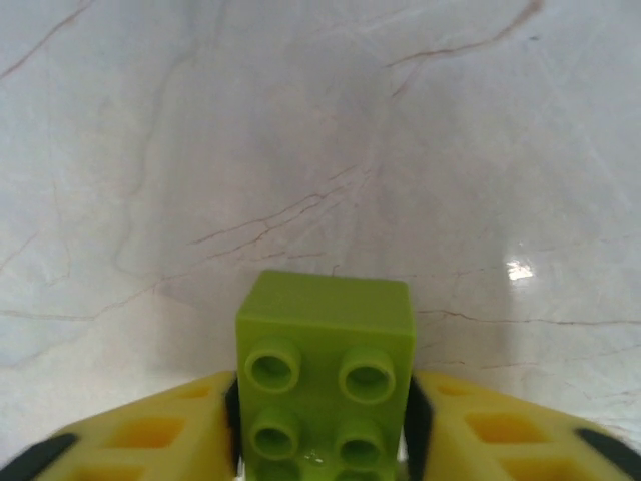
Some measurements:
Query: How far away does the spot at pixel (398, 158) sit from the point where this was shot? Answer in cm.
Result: Depth: 7.4 centimetres.
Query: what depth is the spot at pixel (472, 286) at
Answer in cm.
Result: 8.1 centimetres, roughly.
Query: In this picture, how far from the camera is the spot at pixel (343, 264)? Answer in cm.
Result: I'd estimate 8.3 centimetres.
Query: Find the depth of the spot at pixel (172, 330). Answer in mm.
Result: Somewhere near 95 millimetres.
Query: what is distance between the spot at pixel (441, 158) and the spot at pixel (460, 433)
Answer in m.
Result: About 0.047 metres, straight-line.
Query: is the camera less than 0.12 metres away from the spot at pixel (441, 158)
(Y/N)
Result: Y
